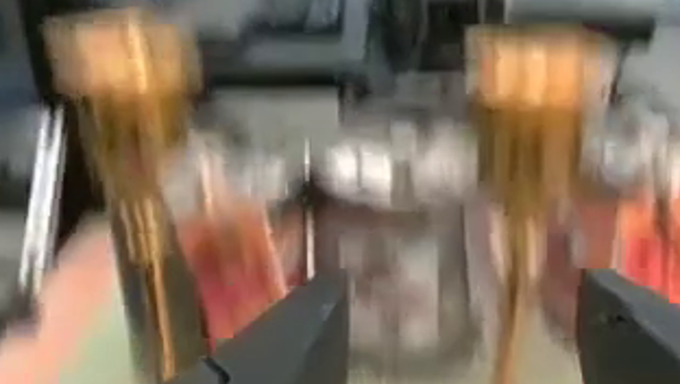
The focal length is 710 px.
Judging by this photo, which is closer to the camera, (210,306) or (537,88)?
(537,88)

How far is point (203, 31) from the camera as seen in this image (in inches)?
41.86

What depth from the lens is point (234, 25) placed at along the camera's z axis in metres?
1.10

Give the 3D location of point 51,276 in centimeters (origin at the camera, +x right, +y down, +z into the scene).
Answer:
(-26.1, 7.6, 66.9)

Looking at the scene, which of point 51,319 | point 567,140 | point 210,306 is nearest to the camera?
point 567,140

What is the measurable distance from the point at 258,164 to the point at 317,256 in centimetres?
4.4

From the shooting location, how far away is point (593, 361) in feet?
0.31

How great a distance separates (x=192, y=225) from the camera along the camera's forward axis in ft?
0.82

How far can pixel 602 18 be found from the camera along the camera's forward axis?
3.168 feet

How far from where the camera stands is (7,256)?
72.3cm

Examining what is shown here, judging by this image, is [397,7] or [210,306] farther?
[397,7]

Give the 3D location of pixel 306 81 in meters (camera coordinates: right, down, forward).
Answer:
(-0.045, -0.155, 0.999)

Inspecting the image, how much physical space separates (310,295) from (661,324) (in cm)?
4.4

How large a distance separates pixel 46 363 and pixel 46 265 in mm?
134

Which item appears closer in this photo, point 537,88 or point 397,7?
point 537,88

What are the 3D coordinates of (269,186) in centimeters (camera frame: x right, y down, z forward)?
(-2.6, -0.2, 27.2)

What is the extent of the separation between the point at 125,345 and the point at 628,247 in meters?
0.43

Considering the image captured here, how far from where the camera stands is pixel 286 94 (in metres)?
1.02

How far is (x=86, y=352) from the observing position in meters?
0.57

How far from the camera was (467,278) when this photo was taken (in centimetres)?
27.6

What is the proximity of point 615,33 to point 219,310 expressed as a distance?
0.88 meters

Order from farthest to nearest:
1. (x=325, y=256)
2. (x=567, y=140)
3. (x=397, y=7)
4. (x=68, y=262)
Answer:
(x=68, y=262), (x=397, y=7), (x=325, y=256), (x=567, y=140)

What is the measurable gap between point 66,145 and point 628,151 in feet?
1.85
